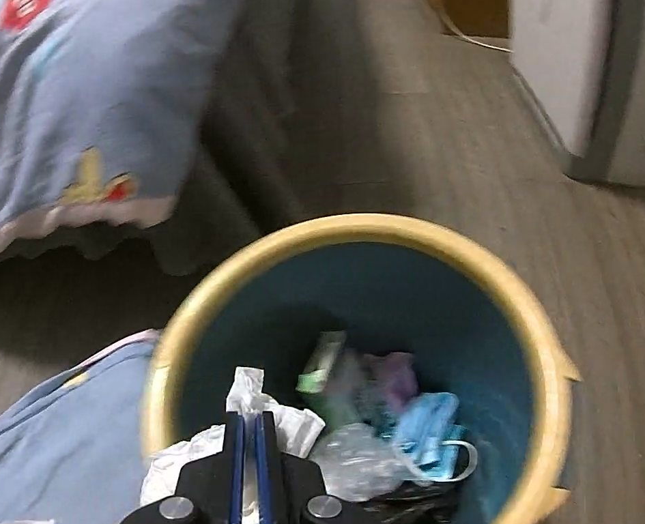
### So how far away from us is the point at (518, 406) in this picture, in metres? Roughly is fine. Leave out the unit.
0.25

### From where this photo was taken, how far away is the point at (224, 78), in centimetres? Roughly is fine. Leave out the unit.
41

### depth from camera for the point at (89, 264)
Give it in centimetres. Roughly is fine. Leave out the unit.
71

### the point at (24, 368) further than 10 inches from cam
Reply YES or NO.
YES

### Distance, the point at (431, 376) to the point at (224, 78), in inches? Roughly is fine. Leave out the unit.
15

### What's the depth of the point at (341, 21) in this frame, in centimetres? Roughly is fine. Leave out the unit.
126

